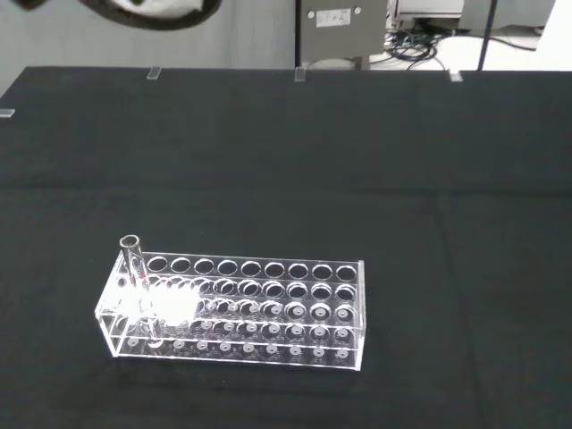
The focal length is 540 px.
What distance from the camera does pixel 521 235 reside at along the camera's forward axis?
2.215 feet

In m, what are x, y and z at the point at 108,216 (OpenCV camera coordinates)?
(-0.232, 0.002, 0.708)

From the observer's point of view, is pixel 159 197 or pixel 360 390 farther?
pixel 159 197

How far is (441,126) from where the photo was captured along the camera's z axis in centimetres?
84.8

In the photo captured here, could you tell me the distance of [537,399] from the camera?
51.9cm

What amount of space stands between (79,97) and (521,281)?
0.733 meters

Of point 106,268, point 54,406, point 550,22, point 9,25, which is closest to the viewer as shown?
point 54,406

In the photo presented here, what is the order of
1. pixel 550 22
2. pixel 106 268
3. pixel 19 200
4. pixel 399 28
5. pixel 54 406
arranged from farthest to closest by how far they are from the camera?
pixel 399 28 > pixel 550 22 > pixel 19 200 > pixel 106 268 > pixel 54 406

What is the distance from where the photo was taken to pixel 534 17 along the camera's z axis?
257.9cm

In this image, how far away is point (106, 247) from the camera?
66.9 cm

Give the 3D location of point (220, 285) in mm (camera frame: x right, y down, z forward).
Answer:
(-72, 74, 578)

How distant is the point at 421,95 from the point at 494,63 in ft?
5.475

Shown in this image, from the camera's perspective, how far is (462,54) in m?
2.441

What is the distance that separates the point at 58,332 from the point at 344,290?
1.000ft

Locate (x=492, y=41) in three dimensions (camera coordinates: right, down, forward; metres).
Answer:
(0.931, -0.798, 2.522)

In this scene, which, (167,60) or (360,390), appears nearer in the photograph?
(360,390)

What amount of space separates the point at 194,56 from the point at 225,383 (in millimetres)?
1216

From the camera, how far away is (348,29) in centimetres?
198.1

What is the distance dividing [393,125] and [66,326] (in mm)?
545

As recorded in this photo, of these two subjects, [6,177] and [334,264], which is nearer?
[334,264]

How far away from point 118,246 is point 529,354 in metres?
0.476

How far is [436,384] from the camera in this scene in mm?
531

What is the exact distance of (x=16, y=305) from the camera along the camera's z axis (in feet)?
1.991
